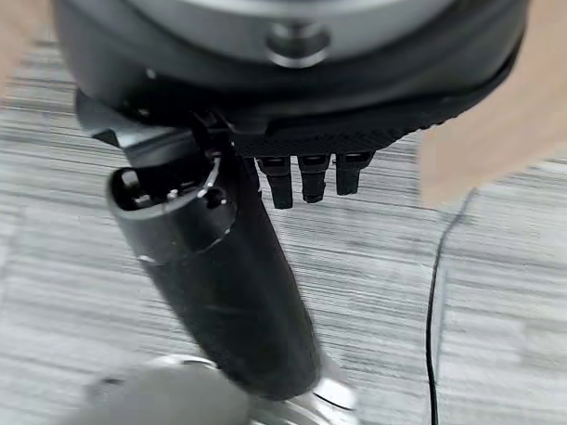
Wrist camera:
the spot at x=211, y=160 range from camera (millimeters): 65
the spot at x=295, y=255 camera range (millimeters): 570
the spot at x=389, y=276 z distance from camera (millimeters): 541
the spot at x=444, y=40 observed depth (millimeters): 47
depth to the spot at x=56, y=51 (millimeters): 682
